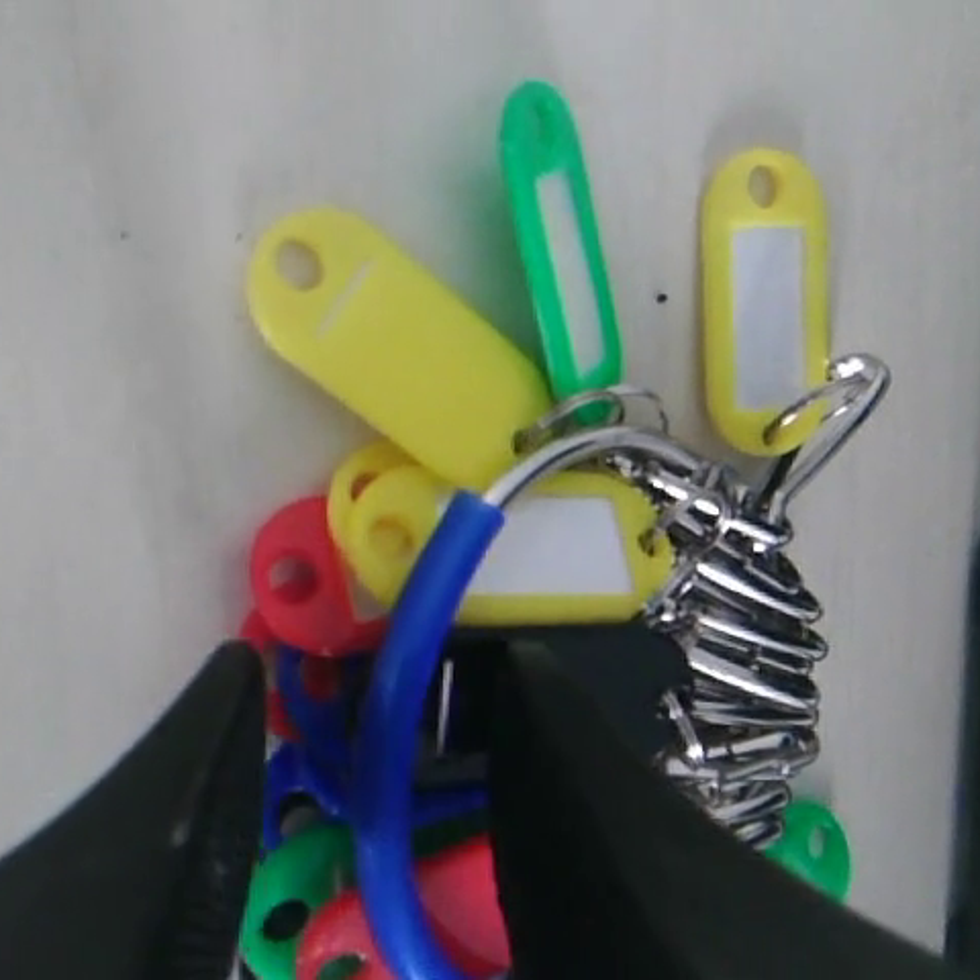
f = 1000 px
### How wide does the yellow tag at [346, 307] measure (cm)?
Something like 2 centimetres.

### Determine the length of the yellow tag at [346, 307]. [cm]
Roughly 4 centimetres.

